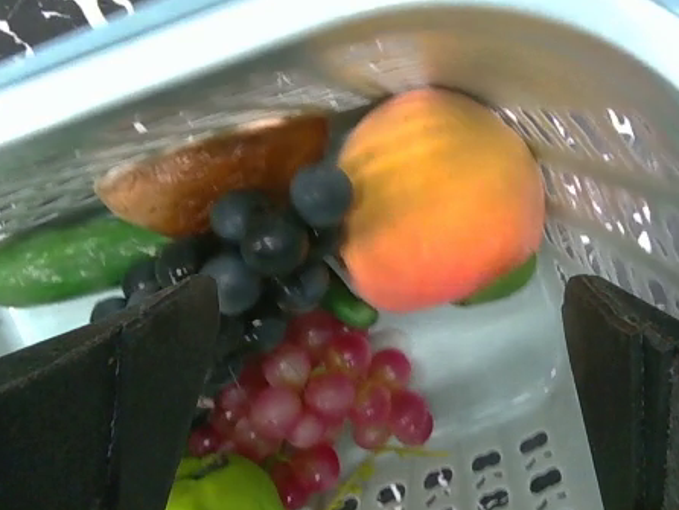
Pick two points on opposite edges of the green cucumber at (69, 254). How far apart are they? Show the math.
Actual size ≈ 2.8 cm
Edge pixels: (62, 223), (78, 294)
Size in pixels = √((78 − 62)² + (294 − 223)²) = 73 px
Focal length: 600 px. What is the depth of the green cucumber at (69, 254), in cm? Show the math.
Depth = focal length × actual size ÷ size in pixels = 600 × 2.8 ÷ 73 = 23.0 cm
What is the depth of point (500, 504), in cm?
21.6
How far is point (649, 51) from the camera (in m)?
0.084
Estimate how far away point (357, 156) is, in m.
0.184
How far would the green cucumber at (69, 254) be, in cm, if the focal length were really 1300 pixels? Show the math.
Depth = focal length × actual size ÷ size in pixels = 1300 × 2.8 ÷ 73 = 49.9 cm
